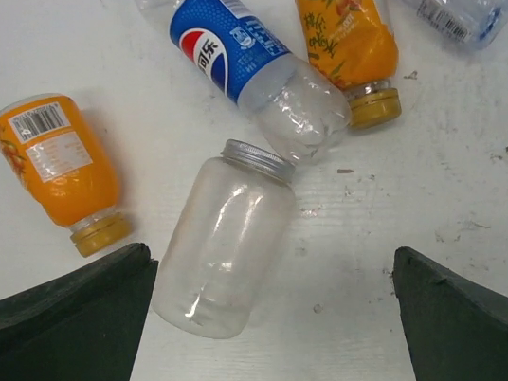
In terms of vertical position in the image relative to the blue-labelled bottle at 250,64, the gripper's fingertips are further down.
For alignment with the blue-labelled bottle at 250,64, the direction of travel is left.
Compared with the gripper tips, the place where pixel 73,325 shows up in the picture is lower.
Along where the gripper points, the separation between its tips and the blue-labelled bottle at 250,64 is 16.5 cm.
